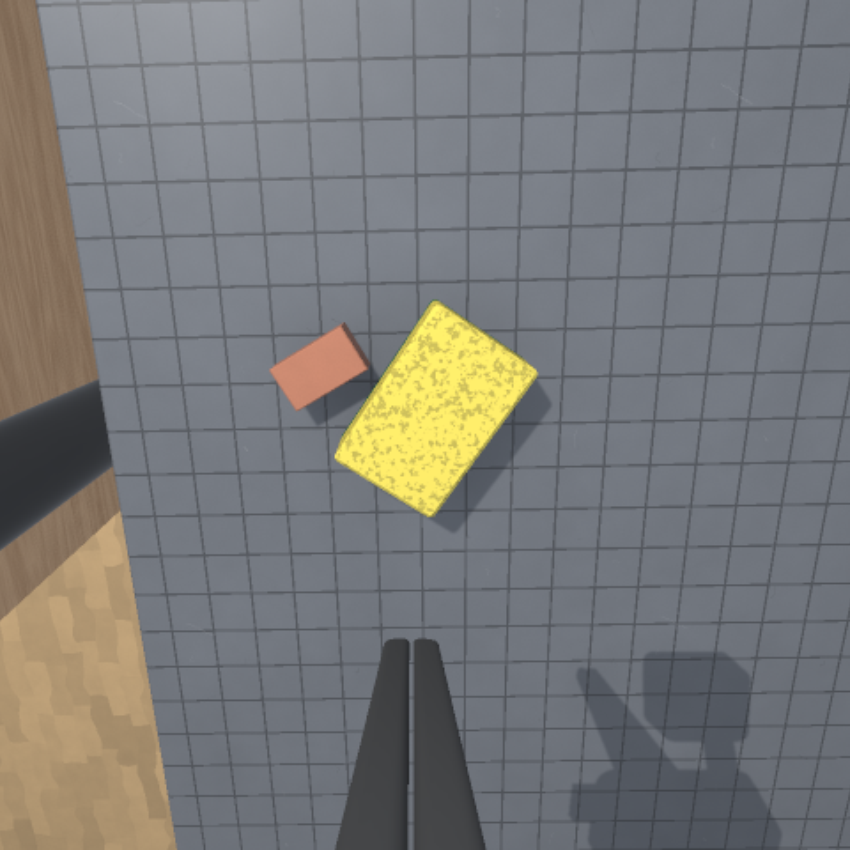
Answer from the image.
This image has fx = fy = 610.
<question>Please tell me how far I should go up or down in the gripper's own frame to center on the block seen at x=321, y=367. [millimetres]</question>
<answer>10 mm up.</answer>
<question>Does the sponge seen at x=434, y=409 lie closer than 300 mm to the tips of the claw?</question>
<answer>Yep.</answer>
<question>How far laterally do the gripper fingers have to travel to be aligned with the block seen at x=321, y=367? [millimetres]</question>
<answer>44 mm to the left.</answer>
<question>Quick one: in the hand's frame, is pixel x=503, y=22 up or down from the tool line, and how far? [millimetres]</question>
<answer>160 mm up.</answer>
<question>Are my fingertips within 100 mm of pixel x=262, y=447?</question>
<answer>Nope.</answer>
<question>How far forward until the jaws are level with the block seen at x=321, y=367? [millimetres]</question>
<answer>~192 mm.</answer>
